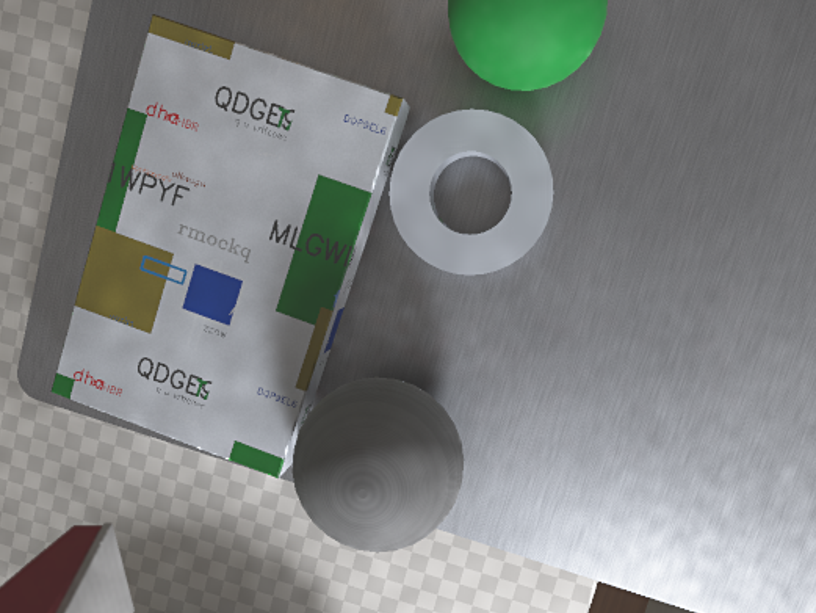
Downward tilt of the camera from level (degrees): 81°
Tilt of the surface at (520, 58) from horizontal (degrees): 50°
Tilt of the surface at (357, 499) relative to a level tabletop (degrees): 7°
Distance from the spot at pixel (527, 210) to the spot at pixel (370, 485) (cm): 11.9 cm
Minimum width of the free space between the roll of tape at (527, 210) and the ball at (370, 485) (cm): 4.6 cm
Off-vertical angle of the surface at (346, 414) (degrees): 39°
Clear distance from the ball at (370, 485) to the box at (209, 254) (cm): 0.6 cm
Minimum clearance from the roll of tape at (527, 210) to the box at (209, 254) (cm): 0.4 cm
